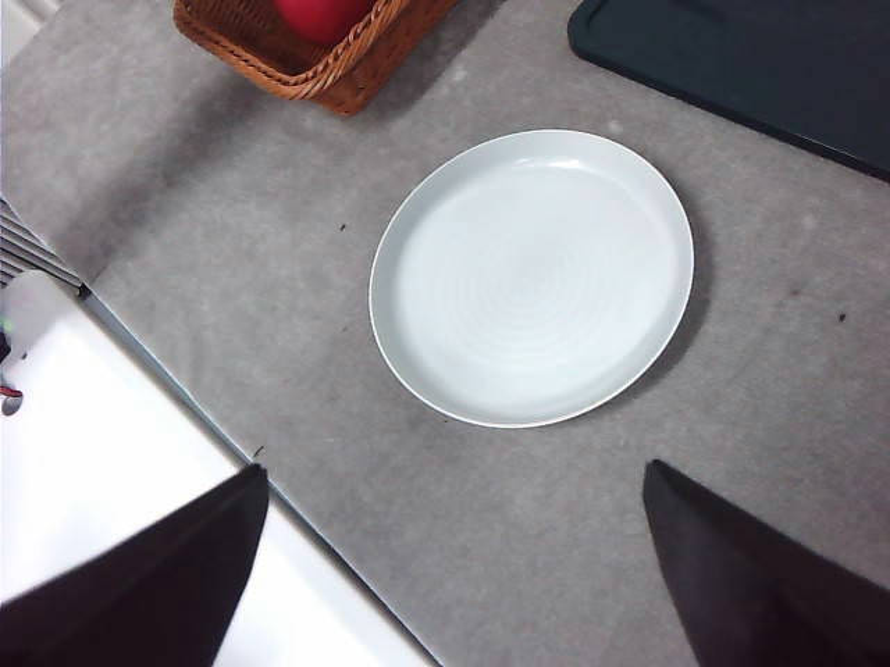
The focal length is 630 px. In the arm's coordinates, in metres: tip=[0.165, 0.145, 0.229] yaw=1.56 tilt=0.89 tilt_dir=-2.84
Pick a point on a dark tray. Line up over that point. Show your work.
Dark tray: pixel (751, 63)
Spot straight below the gripper: (609, 577)
Offset right in the picture ≈ 0.112 m
Offset up in the picture ≈ 0.276 m
Picture right, in the arm's axes = (cos(yaw), sin(yaw)) = (cos(1.56), sin(1.56)) = (0.011, 1.000)
Picture up, in the arm's axes = (-sin(yaw), cos(yaw)) = (-1.000, 0.011)
Move = offset right · picture right + offset up · picture up = 0.112 · (0.011, 1.000) + 0.276 · (-1.000, 0.011) = (-0.275, 0.115) m
Target = tip + move = (0.165, 0.145) + (-0.275, 0.115) = (-0.110, 0.260) m
Distance to move = √((-0.275)² + 0.115²) = 0.298 m
Lined up before the move (within 0.02 m)? 0.298 ≥ 0.02, so no
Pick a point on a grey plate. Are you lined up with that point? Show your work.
Grey plate: pixel (533, 277)
Spot straight below the gripper: (609, 577)
Offset right in the picture ≈ -0.025 m
Offset up in the picture ≈ 0.162 m
Picture right, in the arm's axes = (cos(yaw), sin(yaw)) = (cos(1.56), sin(1.56)) = (0.011, 1.000)
Picture up, in the arm's axes = (-sin(yaw), cos(yaw)) = (-1.000, 0.011)
Move = offset right · picture right + offset up · picture up = -0.025 · (0.011, 1.000) + 0.162 · (-1.000, 0.011) = (-0.162, -0.023) m
Target = tip + move = (0.165, 0.145) + (-0.162, -0.023) = (0.003, 0.122) m
Distance to move = √((-0.162)² + (-0.023)²) = 0.164 m
Lined up (within 0.02 m)? 0.164 ≥ 0.02, so no
